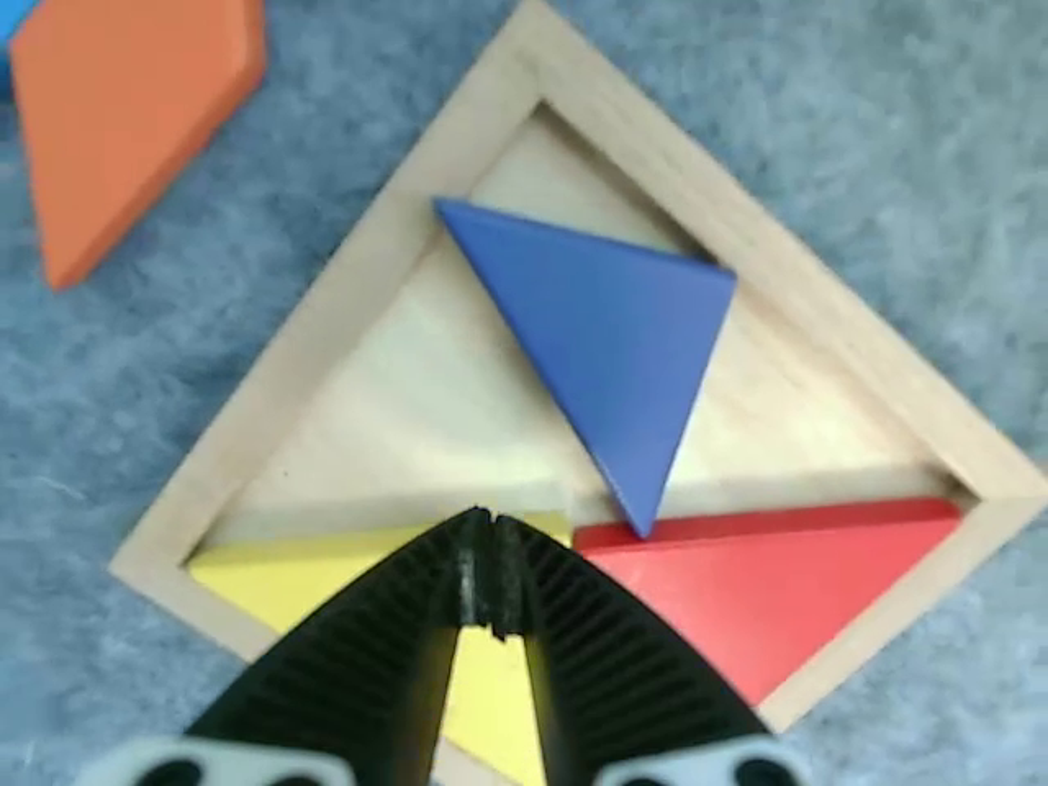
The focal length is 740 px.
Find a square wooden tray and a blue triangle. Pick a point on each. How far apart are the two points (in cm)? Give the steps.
Square wooden tray: at (395, 405), depth ≈ 13.0 cm
Blue triangle: at (616, 320), depth ≈ 11.7 cm
Gap across the image ≈ 4.0 cm
Depth gap = 13.0 − 11.7 = 1.3 cm
Distance = √(gap across the image² + depth gap²) = √(4.0² + 1.3²) = 4.2 cm
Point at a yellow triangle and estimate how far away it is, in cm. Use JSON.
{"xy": [279, 580], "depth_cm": 13.2}
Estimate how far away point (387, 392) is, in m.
0.129
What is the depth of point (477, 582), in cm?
11.1
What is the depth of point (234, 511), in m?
0.135
